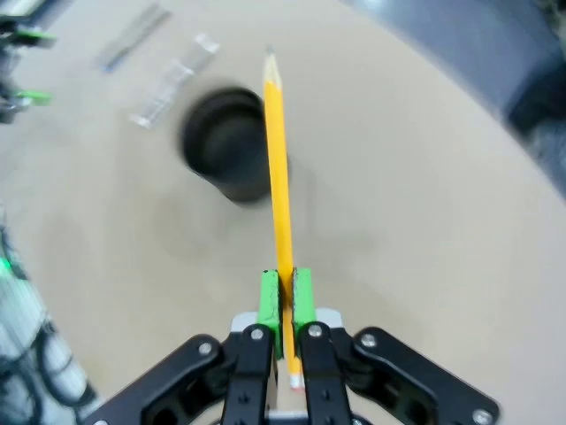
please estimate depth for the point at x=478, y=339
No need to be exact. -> about 11 inches
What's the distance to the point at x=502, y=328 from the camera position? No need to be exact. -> about 11 inches
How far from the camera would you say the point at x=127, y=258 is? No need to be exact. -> about 14 inches
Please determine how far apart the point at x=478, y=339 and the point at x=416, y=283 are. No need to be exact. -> about 4 inches
